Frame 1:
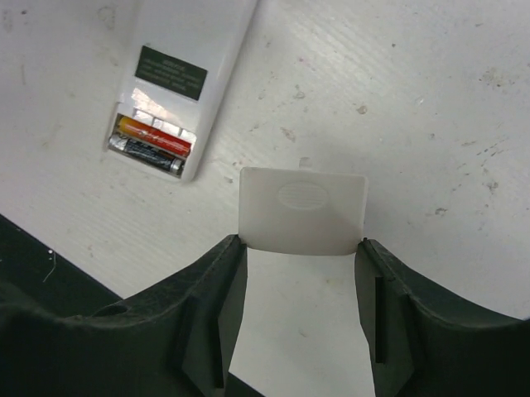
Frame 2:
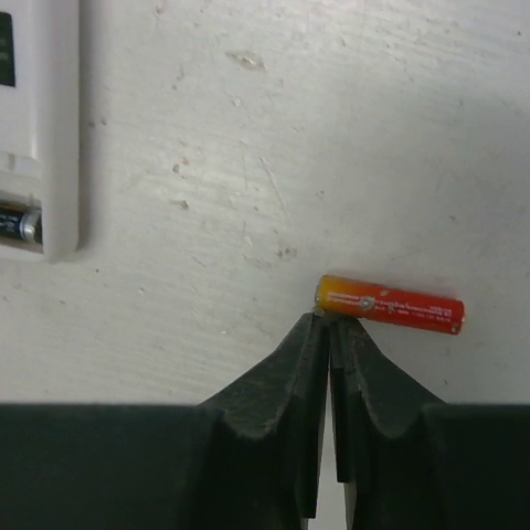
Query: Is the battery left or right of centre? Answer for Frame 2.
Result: right
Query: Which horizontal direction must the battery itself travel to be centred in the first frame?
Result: right
